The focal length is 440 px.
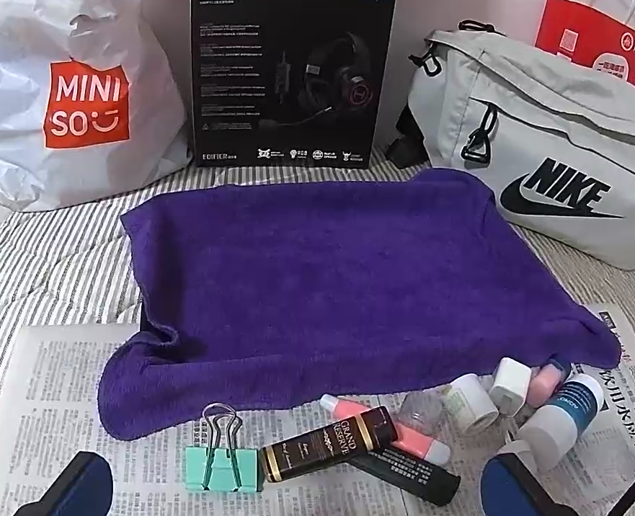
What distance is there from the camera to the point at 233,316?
1.065 ft

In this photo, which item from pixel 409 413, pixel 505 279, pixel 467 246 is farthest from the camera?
pixel 467 246

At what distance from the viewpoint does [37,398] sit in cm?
24.9

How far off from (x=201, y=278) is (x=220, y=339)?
2.71 inches

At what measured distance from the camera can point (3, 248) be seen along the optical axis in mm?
378

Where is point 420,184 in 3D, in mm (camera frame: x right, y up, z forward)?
(107, 78, 449)

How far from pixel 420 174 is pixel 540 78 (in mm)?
182

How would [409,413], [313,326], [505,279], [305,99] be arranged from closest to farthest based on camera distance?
[409,413] < [313,326] < [505,279] < [305,99]

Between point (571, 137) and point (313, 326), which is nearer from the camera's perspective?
point (313, 326)

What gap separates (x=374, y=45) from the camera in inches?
17.47

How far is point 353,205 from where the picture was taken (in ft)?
1.43

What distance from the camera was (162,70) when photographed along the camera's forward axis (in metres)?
0.40

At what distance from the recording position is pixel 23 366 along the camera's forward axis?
26.7 cm

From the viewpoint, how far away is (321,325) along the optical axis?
325 millimetres

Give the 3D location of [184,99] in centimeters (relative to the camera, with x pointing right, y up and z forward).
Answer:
(-15.2, 19.1, 48.3)

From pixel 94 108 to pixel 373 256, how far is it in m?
0.29

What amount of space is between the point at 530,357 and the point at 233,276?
24.5 centimetres

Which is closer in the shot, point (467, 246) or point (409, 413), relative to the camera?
point (409, 413)

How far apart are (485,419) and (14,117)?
1.632 feet

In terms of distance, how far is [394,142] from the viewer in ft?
1.88

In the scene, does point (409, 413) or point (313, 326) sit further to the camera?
point (313, 326)

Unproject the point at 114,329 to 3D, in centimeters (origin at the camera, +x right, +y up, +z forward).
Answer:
(-15.4, -5.1, 30.7)

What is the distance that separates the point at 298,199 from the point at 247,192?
48 millimetres
